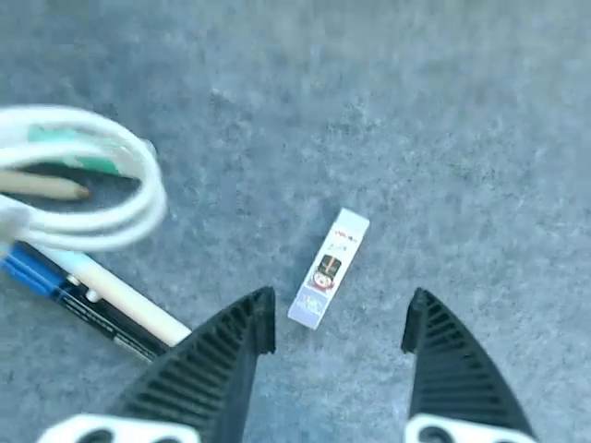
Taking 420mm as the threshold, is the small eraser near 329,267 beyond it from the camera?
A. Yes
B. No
B
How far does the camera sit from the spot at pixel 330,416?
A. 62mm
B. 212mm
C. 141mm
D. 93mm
B
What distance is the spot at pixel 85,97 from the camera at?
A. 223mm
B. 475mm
A
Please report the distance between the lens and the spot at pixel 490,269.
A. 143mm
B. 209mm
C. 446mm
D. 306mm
B
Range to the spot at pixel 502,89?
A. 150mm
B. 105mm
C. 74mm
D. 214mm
D
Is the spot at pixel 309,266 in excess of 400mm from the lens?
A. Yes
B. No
B
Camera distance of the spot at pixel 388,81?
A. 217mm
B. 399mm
A
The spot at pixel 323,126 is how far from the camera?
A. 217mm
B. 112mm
A
